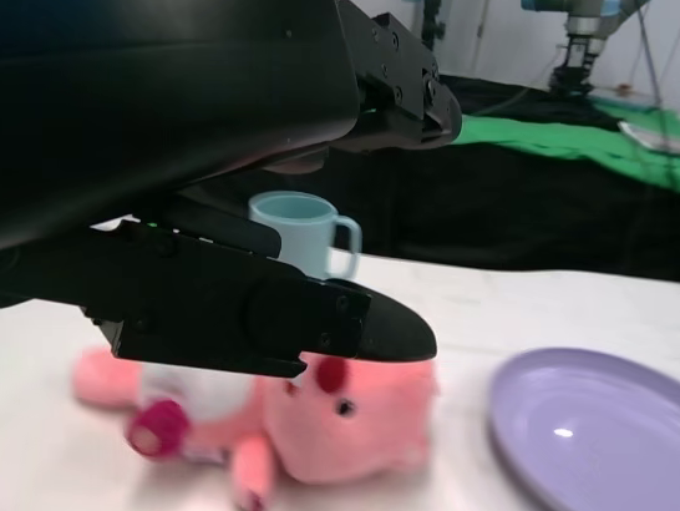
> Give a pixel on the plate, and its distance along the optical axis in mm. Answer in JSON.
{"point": [635, 450], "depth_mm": 360}
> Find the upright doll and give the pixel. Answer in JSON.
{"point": null}
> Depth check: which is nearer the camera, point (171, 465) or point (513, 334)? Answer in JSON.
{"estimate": "point (171, 465)"}
